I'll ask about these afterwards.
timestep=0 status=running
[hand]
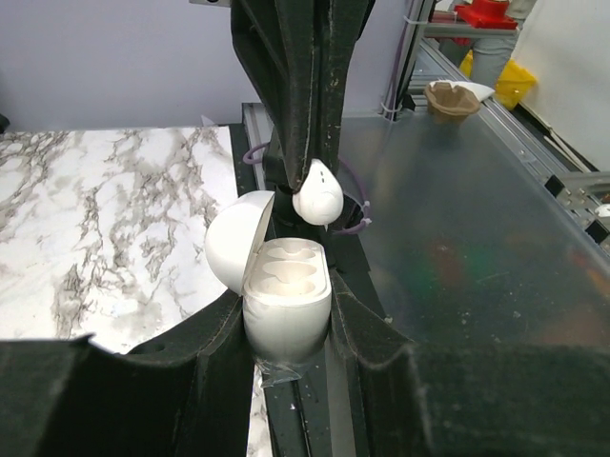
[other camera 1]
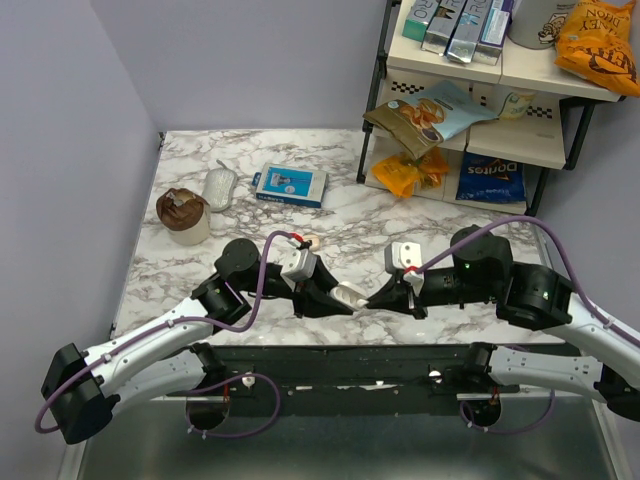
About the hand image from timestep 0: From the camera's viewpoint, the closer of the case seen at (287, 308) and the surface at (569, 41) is the case seen at (287, 308).
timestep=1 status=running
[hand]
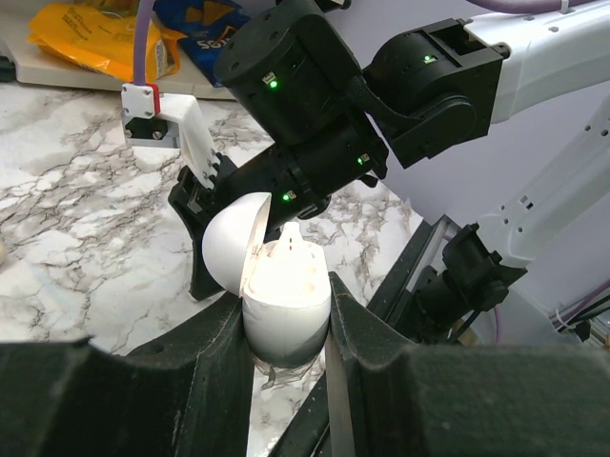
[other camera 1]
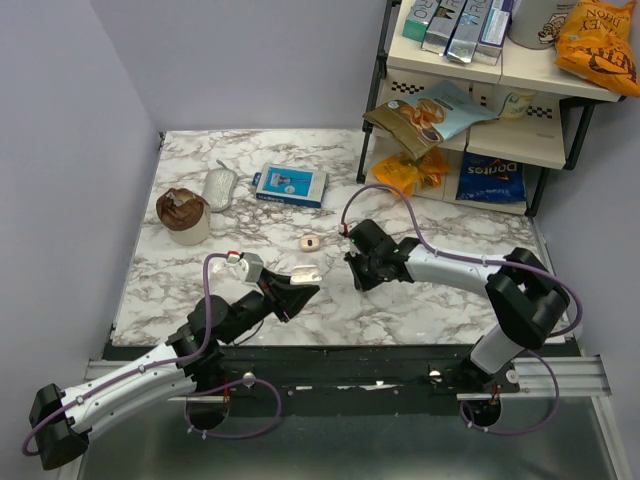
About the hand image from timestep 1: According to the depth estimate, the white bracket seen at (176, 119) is 241 millimeters from the camera.
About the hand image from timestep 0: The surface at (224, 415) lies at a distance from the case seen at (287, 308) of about 27 millimeters.
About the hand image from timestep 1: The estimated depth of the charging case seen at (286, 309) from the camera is 90 millimeters.
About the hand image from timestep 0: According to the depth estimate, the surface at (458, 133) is 752 millimeters from the camera.
